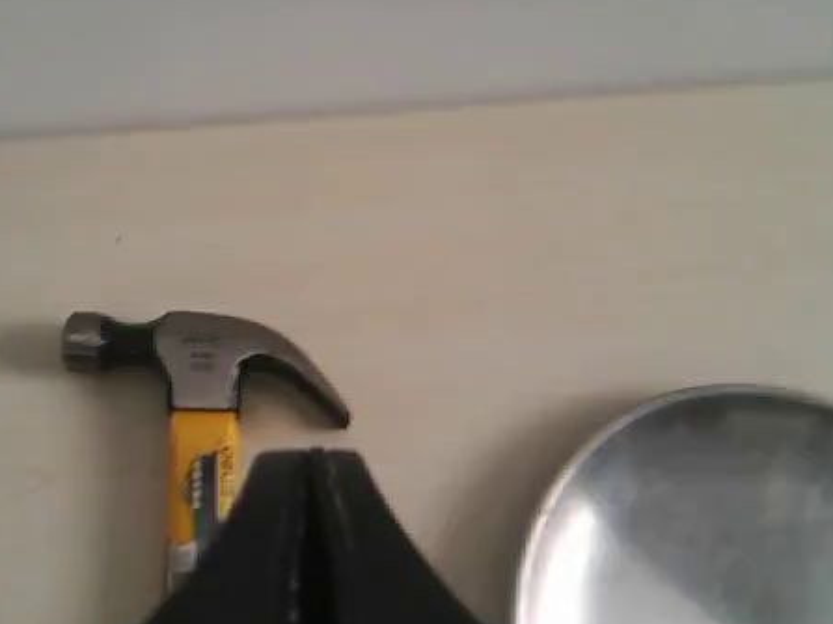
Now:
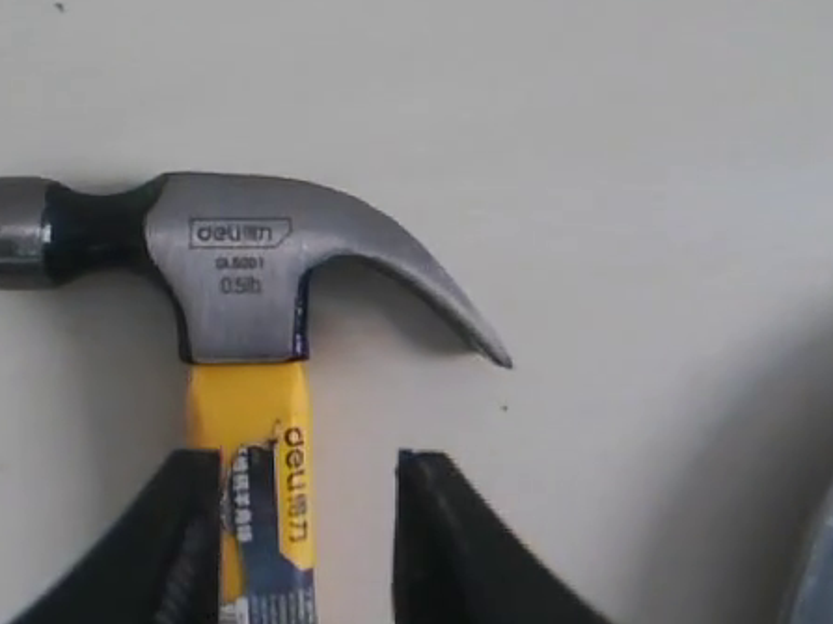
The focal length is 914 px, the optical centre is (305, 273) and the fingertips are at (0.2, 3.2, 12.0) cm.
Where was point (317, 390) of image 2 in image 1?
[241, 432]
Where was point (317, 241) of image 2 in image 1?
[246, 346]
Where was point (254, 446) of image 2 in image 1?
[205, 454]
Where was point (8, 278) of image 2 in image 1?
[79, 363]
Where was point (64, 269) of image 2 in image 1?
[107, 363]
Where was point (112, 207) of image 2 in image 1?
[137, 328]
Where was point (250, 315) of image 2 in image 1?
[207, 383]
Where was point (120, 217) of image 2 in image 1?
[141, 331]
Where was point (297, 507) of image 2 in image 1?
[228, 491]
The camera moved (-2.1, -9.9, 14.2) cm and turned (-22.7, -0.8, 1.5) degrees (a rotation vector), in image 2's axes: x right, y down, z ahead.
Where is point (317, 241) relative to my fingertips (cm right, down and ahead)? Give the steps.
In image 1: (246, 346)
Lens distortion: small
Without the rotation = (246, 346) rotated by (22.7, 0.8, -1.5) degrees = (253, -25)
Shift in y = -25 - 241 = -266 px
Pixels from centre = -25 - 273 = -298 px
Depth = (focal length · move down - pixels from centre · move ahead) / shift = (914 · (-9.9) - (-298) · 14.2) / (-266) = (-9048.6 - (-4231.6)) / (-266) = -4817 / (-266) = 18.1 cm
Right of the camera = (x - centre x) · depth / focal length = (317 - 305) · 18.1 / 914 = 0.2 cm
Down from the camera = (y - centre y) · depth / focal length = (241 - 273) · 18.1 / 914 = -0.6 cm
From the fingertips = (right, down, depth) - fingertips = (0.2, -0.6, 18.1) - (0.2, 3.2, 12.0) = (0.0, -3.8, 6.1) cm
Would the fingertips close on that exact spot? no
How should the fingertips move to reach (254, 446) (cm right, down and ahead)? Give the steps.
In image 1: (205, 454)
Lens distortion: small
Without the rotation = (205, 454) rotated by (22.7, 0.8, -1.5) degrees = (218, 90)
Shift in y = 90 - 446 = -356 px
Pixels from centre = 90 - 273 = -183 px
Depth = (focal length · move down - pixels from centre · move ahead) / shift = (914 · (-9.9) - (-183) · 14.2) / (-356) = (-9048.6 - (-2598.6)) / (-356) = -6450 / (-356) = 18.1 cm
Right of the camera = (x - centre x) · depth / focal length = (254 - 305) · 18.1 / 914 = -1.0 cm
Down from the camera = (y - centre y) · depth / focal length = (446 - 273) · 18.1 / 914 = 3.4 cm
From the fingertips = (right, down, depth) - fingertips = (-1.0, 3.4, 18.1) - (0.2, 3.2, 12.0) = (-1.2, 0.2, 6.1) cm
Would the fingertips close on that exact spot? no
